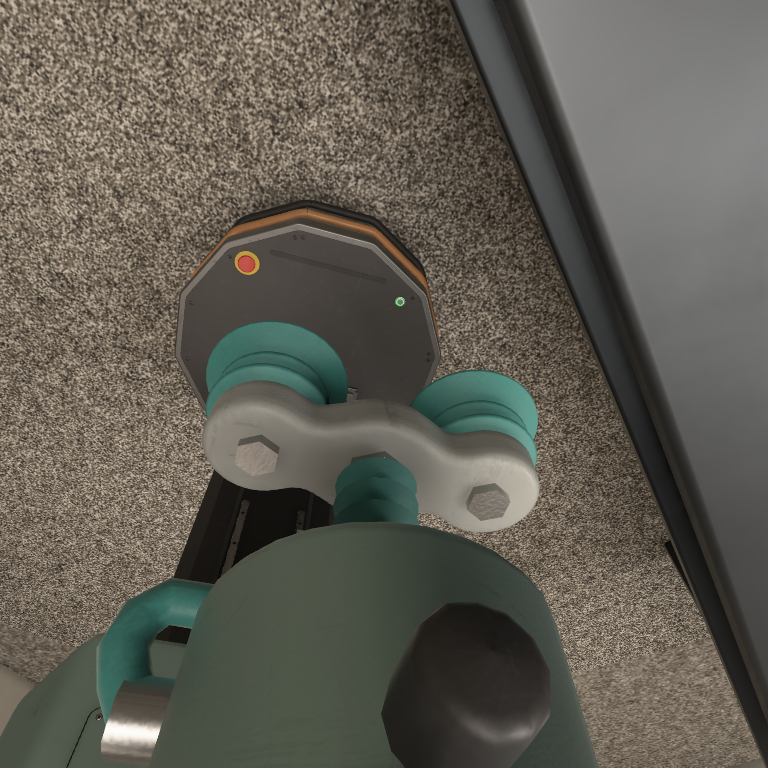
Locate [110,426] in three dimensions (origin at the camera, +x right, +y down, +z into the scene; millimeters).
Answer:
(-784, 122, 1590)

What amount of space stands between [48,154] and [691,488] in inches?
53.46

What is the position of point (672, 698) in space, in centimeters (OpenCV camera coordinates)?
(123.9, 135.1, 238.4)

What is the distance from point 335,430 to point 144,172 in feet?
4.32

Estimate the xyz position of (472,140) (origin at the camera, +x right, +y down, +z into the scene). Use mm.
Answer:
(190, -522, 1190)

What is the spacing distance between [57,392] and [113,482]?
33.7 centimetres

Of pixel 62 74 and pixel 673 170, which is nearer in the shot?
pixel 673 170

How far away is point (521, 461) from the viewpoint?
0.11m

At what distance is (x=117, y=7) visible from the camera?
1.06 meters

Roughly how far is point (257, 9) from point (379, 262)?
537mm

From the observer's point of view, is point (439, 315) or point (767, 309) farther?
point (439, 315)

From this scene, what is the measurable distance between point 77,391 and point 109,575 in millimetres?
774

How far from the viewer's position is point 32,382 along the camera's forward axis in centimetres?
150.9

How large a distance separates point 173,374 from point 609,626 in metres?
1.82

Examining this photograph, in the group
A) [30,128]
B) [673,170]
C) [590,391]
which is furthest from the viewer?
[590,391]

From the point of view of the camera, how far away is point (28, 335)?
56.41 inches

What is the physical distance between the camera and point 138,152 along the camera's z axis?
3.932 feet

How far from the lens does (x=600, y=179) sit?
16.03 inches

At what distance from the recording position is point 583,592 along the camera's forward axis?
200.0 cm

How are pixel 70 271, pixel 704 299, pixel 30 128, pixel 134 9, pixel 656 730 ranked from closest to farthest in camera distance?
pixel 704 299 < pixel 134 9 < pixel 30 128 < pixel 70 271 < pixel 656 730

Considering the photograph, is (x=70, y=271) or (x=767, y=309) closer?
(x=767, y=309)

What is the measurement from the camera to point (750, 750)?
8.641ft

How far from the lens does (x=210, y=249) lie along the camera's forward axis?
51.74 inches
